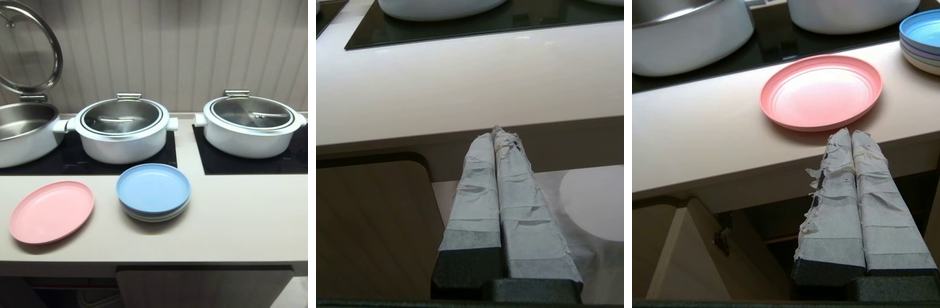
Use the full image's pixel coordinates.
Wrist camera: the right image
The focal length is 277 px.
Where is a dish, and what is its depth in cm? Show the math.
Pixel: (821, 90)
Endpoints: (759, 99), (882, 87)
Span in the image = √((882 − 759)² + (99 − 87)²) = 124 px
Actual span ≈ 19.3 cm
Distance = focal length × actual span / span in the image = 277 × 19.3 / 124 = 43.1 cm
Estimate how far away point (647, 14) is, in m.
0.679
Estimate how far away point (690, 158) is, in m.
0.399
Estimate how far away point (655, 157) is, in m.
0.412
